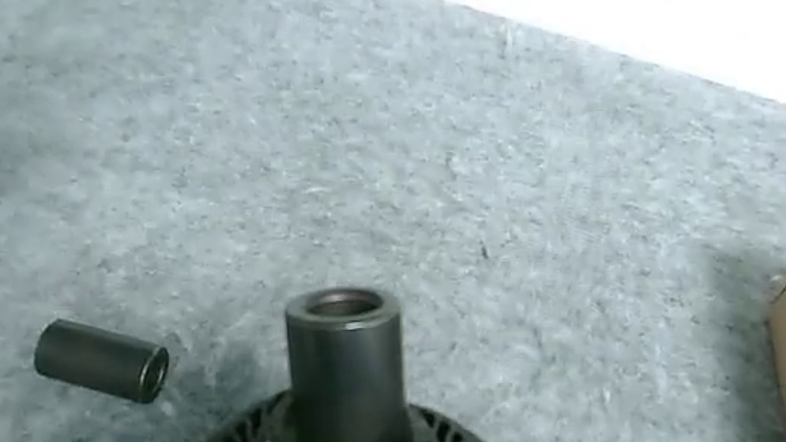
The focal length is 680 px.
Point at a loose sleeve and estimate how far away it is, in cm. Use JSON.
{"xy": [102, 359], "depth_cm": 19.6}
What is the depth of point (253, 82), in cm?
32.8
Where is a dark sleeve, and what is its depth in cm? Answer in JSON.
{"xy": [345, 391], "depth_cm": 10.8}
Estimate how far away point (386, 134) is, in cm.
31.4
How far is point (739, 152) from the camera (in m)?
0.341
